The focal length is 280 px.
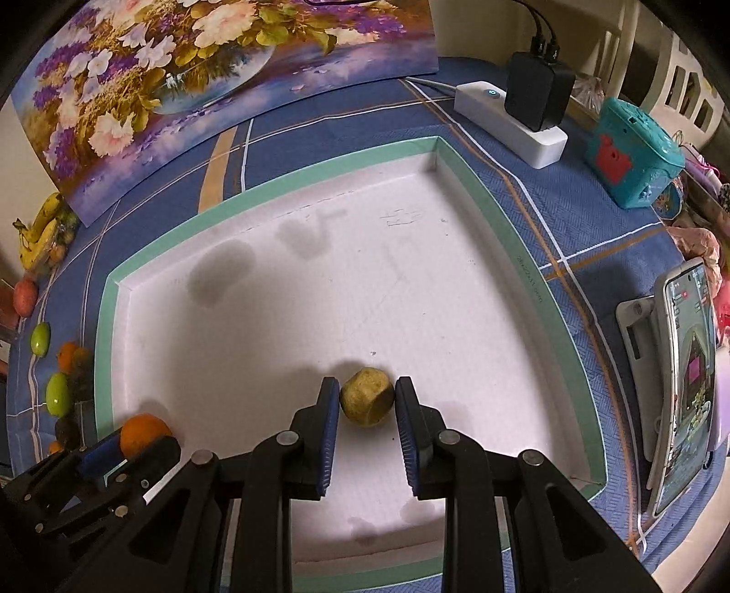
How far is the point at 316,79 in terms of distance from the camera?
24.5 cm

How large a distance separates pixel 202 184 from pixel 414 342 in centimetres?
24.1

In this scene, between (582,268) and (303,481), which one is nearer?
(303,481)

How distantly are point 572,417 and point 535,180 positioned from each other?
0.176m

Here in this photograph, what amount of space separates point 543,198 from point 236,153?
0.283m

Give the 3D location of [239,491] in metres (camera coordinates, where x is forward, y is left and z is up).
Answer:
(0.065, 0.037, -0.053)

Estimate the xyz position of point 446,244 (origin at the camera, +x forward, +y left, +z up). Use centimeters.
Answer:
(15.9, -5.0, 4.1)

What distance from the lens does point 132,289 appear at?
186 millimetres

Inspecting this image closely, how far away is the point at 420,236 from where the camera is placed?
164mm

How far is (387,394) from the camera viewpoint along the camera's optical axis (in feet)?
0.385

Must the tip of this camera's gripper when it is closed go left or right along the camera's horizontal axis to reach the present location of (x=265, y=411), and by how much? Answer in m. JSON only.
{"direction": "left", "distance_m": 0.055}

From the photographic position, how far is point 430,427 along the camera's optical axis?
8.5 cm

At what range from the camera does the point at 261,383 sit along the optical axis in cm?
14.5

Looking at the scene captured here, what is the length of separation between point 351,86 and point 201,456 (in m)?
0.381

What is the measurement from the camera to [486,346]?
0.445 ft

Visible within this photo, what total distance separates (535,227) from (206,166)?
1.016 feet

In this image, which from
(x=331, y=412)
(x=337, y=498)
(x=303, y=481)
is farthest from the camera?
(x=337, y=498)

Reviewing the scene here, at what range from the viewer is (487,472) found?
0.060m

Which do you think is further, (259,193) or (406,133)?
(406,133)

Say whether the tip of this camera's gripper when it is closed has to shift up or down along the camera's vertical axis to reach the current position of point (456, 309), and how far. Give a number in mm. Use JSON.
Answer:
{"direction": "up", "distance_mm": 38}

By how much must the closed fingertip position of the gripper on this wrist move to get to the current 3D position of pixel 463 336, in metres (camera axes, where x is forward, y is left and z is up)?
(0.010, -0.051, 0.024)

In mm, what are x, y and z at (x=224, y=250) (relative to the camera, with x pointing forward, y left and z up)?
(183, 102, 46)

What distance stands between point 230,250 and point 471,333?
0.551 feet

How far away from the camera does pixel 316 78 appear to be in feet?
0.797

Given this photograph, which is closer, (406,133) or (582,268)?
(582,268)

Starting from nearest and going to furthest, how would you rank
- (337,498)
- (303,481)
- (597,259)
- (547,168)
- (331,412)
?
(303,481) → (331,412) → (337,498) → (597,259) → (547,168)

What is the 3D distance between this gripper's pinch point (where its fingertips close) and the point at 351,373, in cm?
1.5
